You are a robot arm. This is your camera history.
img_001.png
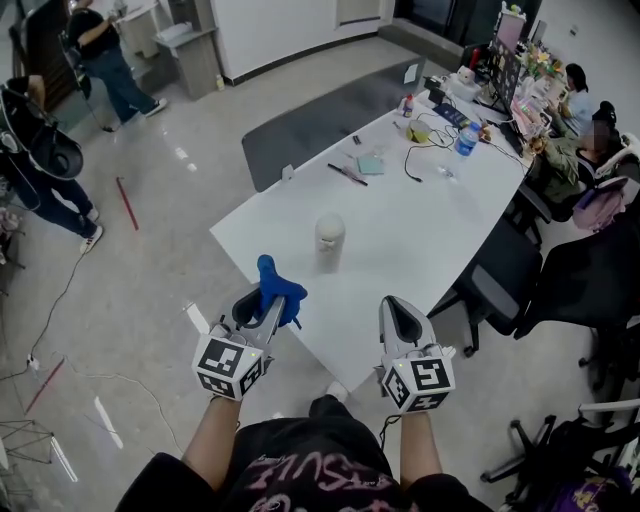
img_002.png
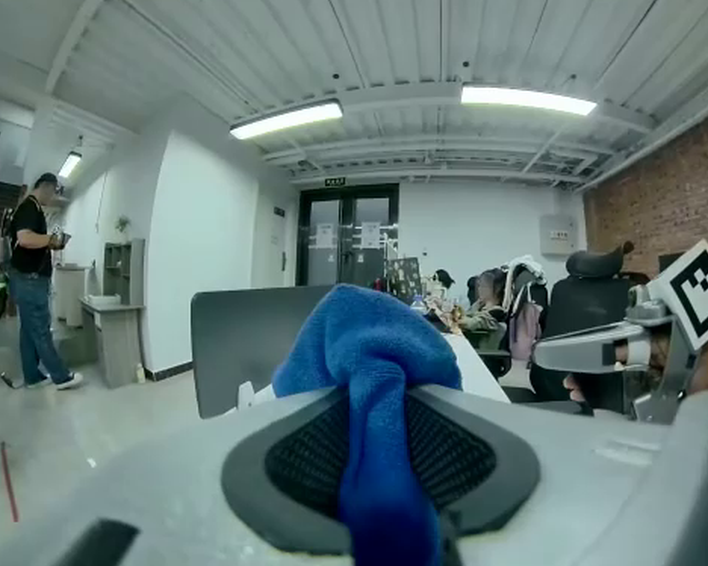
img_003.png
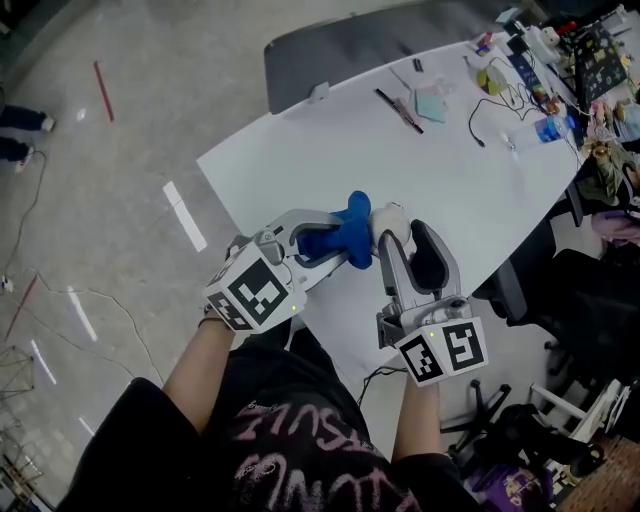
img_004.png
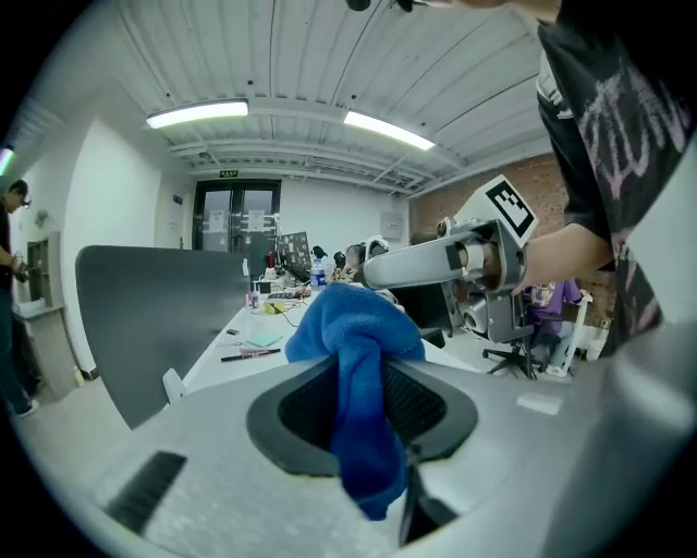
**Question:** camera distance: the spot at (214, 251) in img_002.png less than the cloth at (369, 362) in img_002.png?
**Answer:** no

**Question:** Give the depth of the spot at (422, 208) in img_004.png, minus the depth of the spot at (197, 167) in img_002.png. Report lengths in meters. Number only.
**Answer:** 1.55

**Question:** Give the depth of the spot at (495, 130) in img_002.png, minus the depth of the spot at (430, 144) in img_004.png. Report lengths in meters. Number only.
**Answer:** 0.48

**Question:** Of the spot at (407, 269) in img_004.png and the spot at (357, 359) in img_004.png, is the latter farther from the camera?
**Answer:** no

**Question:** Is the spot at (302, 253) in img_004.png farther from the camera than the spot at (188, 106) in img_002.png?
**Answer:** no

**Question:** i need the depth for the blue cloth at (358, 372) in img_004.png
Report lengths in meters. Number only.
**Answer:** 0.08

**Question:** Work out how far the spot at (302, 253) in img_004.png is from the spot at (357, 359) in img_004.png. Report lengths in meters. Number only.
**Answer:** 1.12

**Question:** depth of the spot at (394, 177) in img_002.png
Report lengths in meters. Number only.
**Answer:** 3.65

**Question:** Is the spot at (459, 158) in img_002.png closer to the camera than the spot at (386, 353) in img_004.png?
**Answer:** no

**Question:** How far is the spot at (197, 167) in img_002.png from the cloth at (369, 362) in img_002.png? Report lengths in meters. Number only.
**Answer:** 2.91

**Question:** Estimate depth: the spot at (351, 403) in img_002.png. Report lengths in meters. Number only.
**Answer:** 0.09

